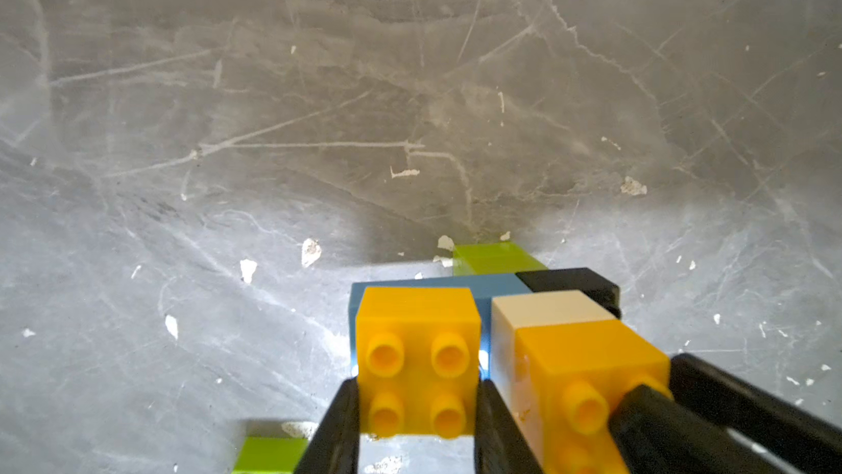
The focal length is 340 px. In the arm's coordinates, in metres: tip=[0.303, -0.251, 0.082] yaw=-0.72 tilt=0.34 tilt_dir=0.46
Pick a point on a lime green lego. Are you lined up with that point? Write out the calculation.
Lime green lego: pixel (270, 455)
Going straight down, the gripper lands at: (411, 399)
Gap right in the picture: about -0.060 m
Gap up in the picture: about -0.073 m
Picture right, in the arm's axes = (cos(yaw), sin(yaw)) = (cos(-0.72), sin(-0.72)) = (0.752, -0.659)
Picture up, in the arm's axes = (-sin(yaw), cos(yaw)) = (0.659, 0.752)
Move = gap right * picture right + gap up * picture up = -0.060 * (0.752, -0.659) + (-0.073) * (0.659, 0.752) = (-0.093, -0.015) m
New position = tip + move = (0.303, -0.251) + (-0.093, -0.015) = (0.210, -0.266) m
Distance to move = sqrt((-0.093)^2 + (-0.015)^2) = 0.094 m
Lined up (within 0.02 m)? 0.094 >= 0.02, so no
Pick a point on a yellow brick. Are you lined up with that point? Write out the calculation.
Yellow brick: pixel (416, 325)
Going straight down, the gripper lands at: (411, 399)
Gap right in the picture: about 0.001 m
Gap up in the picture: about 0.025 m
Picture right, in the arm's axes = (cos(yaw), sin(yaw)) = (cos(-0.72), sin(-0.72)) = (0.752, -0.659)
Picture up, in the arm's axes = (-sin(yaw), cos(yaw)) = (0.659, 0.752)
Move = gap right * picture right + gap up * picture up = 0.001 * (0.752, -0.659) + 0.025 * (0.659, 0.752) = (0.017, 0.018) m
New position = tip + move = (0.303, -0.251) + (0.017, 0.018) = (0.320, -0.233) m
Distance to move = sqrt(0.017^2 + 0.018^2) = 0.025 m
Lined up (within 0.02 m)? 0.025 >= 0.02, so no
